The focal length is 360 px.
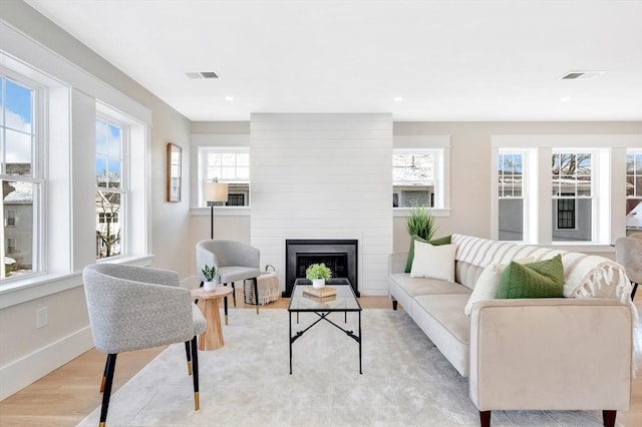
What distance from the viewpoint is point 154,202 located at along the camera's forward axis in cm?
412

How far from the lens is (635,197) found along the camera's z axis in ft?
17.4

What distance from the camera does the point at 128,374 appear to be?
8.00 ft

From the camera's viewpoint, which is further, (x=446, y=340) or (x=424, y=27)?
(x=424, y=27)

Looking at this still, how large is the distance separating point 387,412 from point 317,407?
39 centimetres

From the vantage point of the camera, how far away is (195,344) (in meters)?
2.02

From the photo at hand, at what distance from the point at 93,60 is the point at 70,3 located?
0.73m

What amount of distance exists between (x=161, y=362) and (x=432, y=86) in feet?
11.7

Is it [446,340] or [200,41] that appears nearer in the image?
[446,340]

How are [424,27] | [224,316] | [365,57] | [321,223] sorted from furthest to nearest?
1. [321,223]
2. [224,316]
3. [365,57]
4. [424,27]

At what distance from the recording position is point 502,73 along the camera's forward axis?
339 cm

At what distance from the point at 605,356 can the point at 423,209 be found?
3145 millimetres

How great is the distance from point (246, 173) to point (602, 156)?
5.31 meters

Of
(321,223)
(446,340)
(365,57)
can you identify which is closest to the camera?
(446,340)

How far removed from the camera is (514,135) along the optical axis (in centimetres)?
520

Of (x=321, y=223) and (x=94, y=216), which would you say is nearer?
(x=94, y=216)

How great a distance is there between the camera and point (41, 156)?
262cm

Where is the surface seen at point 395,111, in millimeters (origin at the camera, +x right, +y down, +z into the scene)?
(981, -1336, 4680)

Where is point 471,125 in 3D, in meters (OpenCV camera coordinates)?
(2.21, -1.28, 5.22)

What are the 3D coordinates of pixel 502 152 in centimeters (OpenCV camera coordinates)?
(274, -92, 541)

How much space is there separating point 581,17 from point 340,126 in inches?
109

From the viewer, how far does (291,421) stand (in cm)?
188

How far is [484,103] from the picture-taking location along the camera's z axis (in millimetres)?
4328
